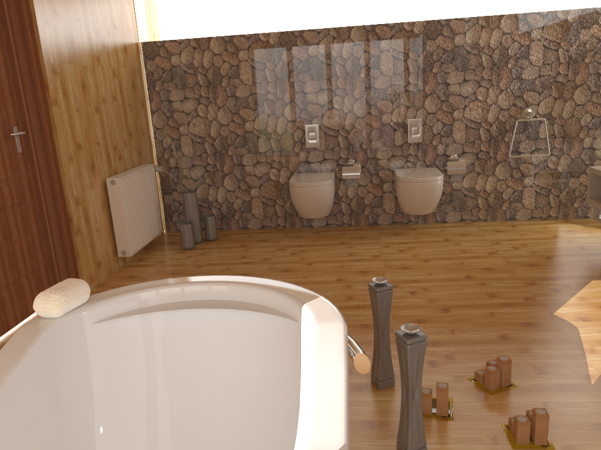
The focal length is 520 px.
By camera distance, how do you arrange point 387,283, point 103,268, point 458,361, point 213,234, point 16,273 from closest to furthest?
point 387,283 → point 458,361 → point 16,273 → point 103,268 → point 213,234

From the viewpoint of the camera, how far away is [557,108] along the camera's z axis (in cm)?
428

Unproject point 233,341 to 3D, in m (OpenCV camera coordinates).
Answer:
(-0.21, 0.36, 1.61)

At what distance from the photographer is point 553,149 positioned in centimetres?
437

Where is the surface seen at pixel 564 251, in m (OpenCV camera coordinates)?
(1.90, 0.19, 3.74)

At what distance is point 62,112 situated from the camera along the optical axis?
3.29 metres

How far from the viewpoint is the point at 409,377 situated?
5.59 feet

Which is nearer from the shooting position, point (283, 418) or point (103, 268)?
point (283, 418)

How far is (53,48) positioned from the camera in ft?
10.5

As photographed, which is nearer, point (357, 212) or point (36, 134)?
point (36, 134)

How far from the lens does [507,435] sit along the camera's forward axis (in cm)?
187

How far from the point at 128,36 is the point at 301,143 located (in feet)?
5.51

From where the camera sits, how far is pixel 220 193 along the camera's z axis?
188 inches

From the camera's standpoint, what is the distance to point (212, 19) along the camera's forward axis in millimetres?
4374

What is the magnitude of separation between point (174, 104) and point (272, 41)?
40.5 inches

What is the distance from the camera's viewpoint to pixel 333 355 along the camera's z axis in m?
1.18

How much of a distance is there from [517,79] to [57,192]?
358 centimetres

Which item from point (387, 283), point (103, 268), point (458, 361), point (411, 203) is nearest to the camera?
point (387, 283)

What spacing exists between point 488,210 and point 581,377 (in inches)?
99.8

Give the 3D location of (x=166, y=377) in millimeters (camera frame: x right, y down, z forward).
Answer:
(-418, 476, 1621)

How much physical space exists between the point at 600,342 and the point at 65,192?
314cm

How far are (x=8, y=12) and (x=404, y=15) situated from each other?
284cm

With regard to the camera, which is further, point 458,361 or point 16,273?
point 16,273
